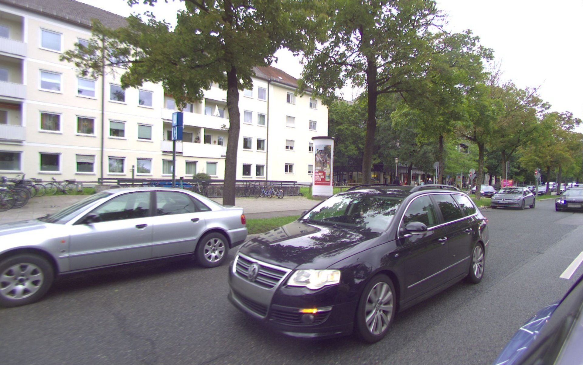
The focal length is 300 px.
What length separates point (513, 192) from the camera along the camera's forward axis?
19983mm

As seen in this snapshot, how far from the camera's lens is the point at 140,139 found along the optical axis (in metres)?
26.7

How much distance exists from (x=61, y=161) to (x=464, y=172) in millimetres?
63661

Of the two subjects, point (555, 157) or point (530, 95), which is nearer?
point (530, 95)

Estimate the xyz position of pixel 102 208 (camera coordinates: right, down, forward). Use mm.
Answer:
(-2650, 404, 4315)

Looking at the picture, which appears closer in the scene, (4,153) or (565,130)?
(4,153)

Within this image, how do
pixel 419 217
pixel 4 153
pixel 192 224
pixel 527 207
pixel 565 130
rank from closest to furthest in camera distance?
pixel 419 217
pixel 192 224
pixel 527 207
pixel 4 153
pixel 565 130

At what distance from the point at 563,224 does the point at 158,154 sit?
2783 cm

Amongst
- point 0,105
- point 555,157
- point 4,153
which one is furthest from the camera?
point 555,157

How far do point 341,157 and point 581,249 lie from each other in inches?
1594

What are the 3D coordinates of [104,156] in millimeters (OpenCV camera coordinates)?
(-15086, -1806, 24840)

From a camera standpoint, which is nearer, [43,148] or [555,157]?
[43,148]

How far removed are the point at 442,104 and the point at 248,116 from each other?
973 inches

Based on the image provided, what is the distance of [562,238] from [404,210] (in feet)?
26.3

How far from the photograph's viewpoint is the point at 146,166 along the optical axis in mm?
27522

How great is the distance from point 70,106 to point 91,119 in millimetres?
1686

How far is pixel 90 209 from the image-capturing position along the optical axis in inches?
170

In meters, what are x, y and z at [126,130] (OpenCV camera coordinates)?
(-13.84, -4.05, 25.91)

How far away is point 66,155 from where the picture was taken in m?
23.2

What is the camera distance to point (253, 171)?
34.8 meters

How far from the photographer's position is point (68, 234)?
3.99 metres

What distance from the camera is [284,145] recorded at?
124 ft

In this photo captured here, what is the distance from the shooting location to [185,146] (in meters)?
29.2
